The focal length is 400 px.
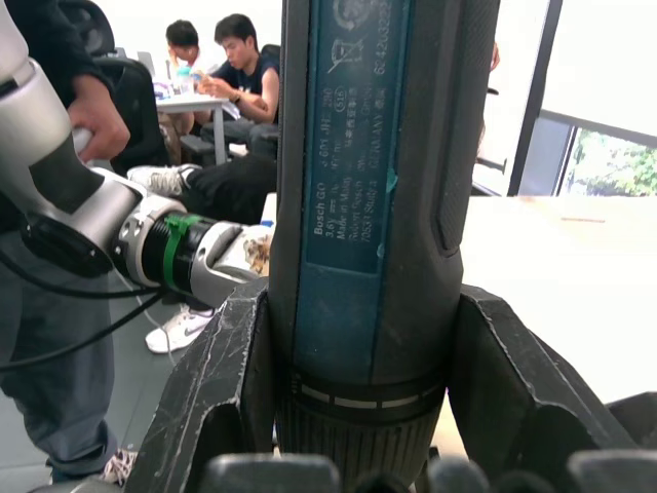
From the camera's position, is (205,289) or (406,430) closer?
(406,430)

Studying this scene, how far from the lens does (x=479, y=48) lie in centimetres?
6.1

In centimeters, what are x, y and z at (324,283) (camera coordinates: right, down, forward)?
(-0.1, 0.7, 6.9)

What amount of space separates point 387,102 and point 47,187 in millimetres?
274

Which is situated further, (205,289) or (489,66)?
(205,289)

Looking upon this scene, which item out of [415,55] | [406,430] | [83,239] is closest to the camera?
[415,55]

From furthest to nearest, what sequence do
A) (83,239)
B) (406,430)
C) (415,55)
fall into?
1. (83,239)
2. (406,430)
3. (415,55)

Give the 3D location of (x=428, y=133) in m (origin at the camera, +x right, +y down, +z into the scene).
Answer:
(0.015, -0.017, 0.061)

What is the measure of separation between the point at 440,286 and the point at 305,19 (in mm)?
48

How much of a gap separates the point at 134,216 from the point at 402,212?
0.257m

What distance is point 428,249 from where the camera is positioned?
6.6 cm

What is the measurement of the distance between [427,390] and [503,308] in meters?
0.021

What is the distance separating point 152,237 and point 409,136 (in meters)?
0.248

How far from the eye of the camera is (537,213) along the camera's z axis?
0.604 metres

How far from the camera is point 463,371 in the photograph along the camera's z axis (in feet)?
0.252

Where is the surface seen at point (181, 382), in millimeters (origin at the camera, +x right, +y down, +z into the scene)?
(-23, 21, 61)

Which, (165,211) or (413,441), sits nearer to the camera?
(413,441)

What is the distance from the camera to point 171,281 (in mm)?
276

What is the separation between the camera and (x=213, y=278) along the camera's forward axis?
261 mm

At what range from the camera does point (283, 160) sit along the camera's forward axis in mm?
68

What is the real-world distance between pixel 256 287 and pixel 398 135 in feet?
0.137

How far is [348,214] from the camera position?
0.213 ft

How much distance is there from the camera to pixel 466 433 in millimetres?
77
